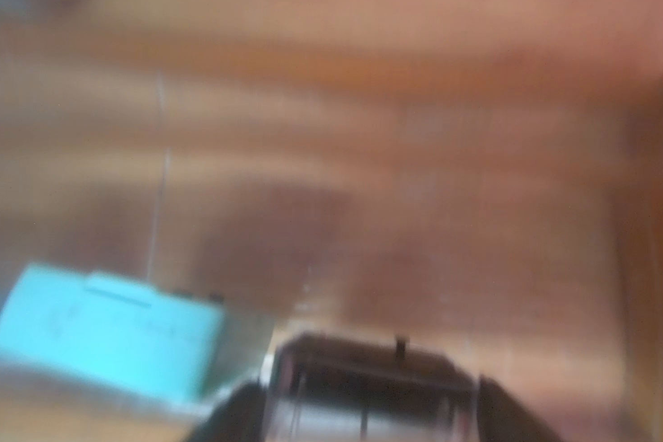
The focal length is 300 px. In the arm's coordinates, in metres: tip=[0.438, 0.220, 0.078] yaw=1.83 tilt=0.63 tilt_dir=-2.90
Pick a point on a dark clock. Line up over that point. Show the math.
Dark clock: at (366, 373)
Where the gripper would land: (370, 408)
Offset right in the picture: about -0.002 m
Offset up in the picture: about 0.013 m
Picture right, in the arm's axes = (cos(yaw), sin(yaw)) = (cos(1.83), sin(1.83)) = (-0.256, 0.967)
Picture up, in the arm's axes = (-sin(yaw), cos(yaw)) = (-0.967, -0.256)
Move = offset right * picture right + offset up * picture up = -0.002 * (-0.256, 0.967) + 0.013 * (-0.967, -0.256) = (-0.012, -0.005) m
Goal = tip + move = (0.438, 0.220) + (-0.012, -0.005) = (0.426, 0.215) m
Length of the move = sqrt((-0.012)^2 + (-0.005)^2) = 0.013 m
Lined up already (within 0.02 m)? 0.013 < 0.02, so yes
